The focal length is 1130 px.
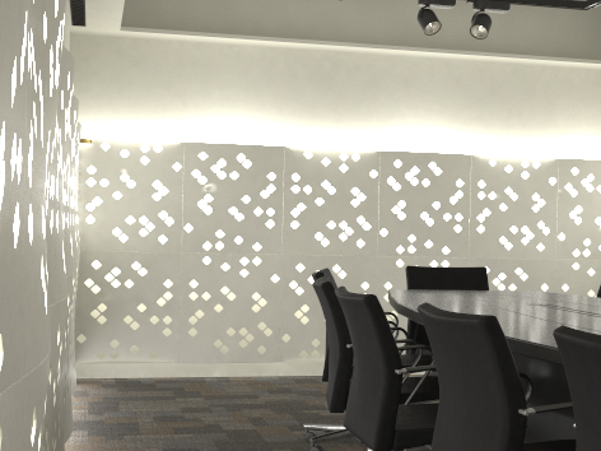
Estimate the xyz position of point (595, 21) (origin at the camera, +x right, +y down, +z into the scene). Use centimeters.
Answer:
(195, -136, 737)

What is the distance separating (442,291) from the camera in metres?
5.12

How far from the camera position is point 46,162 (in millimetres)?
2100

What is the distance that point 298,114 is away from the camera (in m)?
7.02

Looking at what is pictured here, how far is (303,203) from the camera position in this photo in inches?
271

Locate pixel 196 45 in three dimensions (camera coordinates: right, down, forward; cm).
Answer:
(-62, -108, 691)

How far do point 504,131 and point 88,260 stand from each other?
2734 mm

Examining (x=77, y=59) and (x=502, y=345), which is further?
(x=77, y=59)

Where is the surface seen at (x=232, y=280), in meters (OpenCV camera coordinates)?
(-0.40, 0.33, 6.82)

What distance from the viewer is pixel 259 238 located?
6850 mm

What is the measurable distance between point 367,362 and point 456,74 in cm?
423

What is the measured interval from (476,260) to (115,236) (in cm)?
222

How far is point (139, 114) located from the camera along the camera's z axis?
6852 millimetres

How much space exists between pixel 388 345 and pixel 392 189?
3.87 meters

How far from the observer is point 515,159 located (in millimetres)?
7150

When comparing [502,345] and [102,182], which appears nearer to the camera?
[502,345]

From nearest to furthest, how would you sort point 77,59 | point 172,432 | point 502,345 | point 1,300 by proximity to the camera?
1. point 1,300
2. point 502,345
3. point 172,432
4. point 77,59

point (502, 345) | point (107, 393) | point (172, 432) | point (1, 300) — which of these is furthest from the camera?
point (107, 393)

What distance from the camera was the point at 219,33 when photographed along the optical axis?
6.70 meters

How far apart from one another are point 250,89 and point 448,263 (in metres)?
1.66

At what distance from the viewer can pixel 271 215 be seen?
6853 millimetres

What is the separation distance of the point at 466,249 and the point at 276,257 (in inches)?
47.5

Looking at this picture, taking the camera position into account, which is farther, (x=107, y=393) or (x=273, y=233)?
(x=273, y=233)
